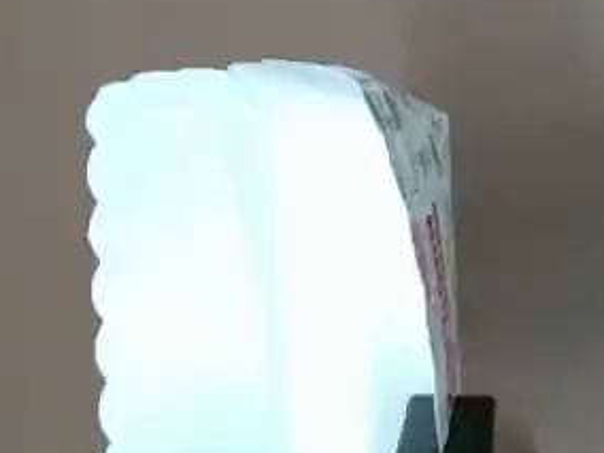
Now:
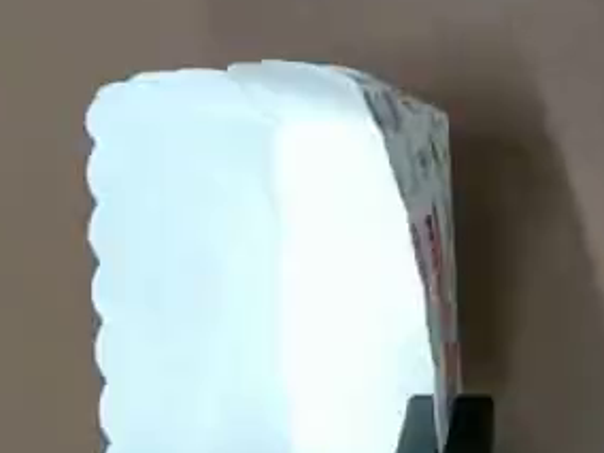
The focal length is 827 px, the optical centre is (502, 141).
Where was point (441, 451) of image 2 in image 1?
on the gripper
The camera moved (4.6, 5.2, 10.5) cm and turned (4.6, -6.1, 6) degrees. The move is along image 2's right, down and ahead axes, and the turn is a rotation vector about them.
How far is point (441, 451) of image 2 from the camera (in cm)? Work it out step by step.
In image 1: it moves with the camera, so can't triangulate
Depth by eye ~ 12.7 cm
